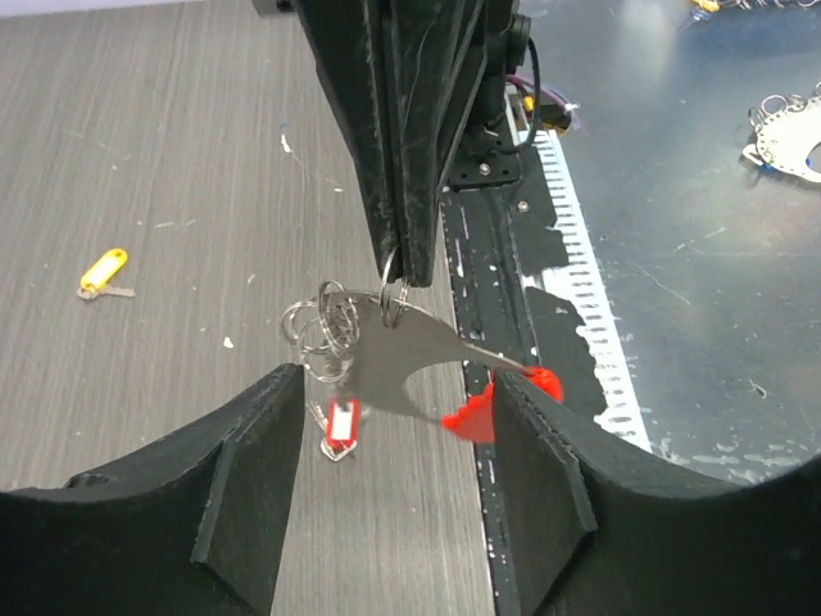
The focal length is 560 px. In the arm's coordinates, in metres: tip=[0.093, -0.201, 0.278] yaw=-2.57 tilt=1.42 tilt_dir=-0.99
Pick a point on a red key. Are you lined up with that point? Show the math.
Red key: pixel (340, 426)
Spot straight below the gripper: (425, 540)
Gap right in the image ≈ -0.063 m
Gap up in the image ≈ 0.081 m
Image right, in the arm's axes = (cos(yaw), sin(yaw)) = (cos(-2.57), sin(-2.57)) = (-0.841, -0.541)
Image up, in the arm's axes = (-sin(yaw), cos(yaw)) = (0.541, -0.841)
Move = gap right × image right + gap up × image up = -0.063 × (-0.841, -0.541) + 0.081 × (0.541, -0.841) = (0.097, -0.034) m
Goal = tip + move = (0.093, -0.201) + (0.097, -0.034) = (0.190, -0.235) m
Length of the move = √(0.097² + (-0.034)²) = 0.103 m
Lined up (within 0.02 m)? 0.103 ≥ 0.02, so no
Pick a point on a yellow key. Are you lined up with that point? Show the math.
Yellow key: pixel (103, 273)
Spot straight below the gripper: (425, 540)
Gap right in the image ≈ -0.288 m
Gap up in the image ≈ 0.226 m
Image right, in the arm's axes = (cos(yaw), sin(yaw)) = (cos(-2.57), sin(-2.57)) = (-0.841, -0.541)
Image up, in the arm's axes = (-sin(yaw), cos(yaw)) = (0.541, -0.841)
Move = gap right × image right + gap up × image up = -0.288 × (-0.841, -0.541) + 0.226 × (0.541, -0.841) = (0.364, -0.034) m
Goal = tip + move = (0.093, -0.201) + (0.364, -0.034) = (0.457, -0.235) m
Length of the move = √(0.364² + (-0.034)²) = 0.366 m
Lined up (within 0.02 m)? 0.366 ≥ 0.02, so no
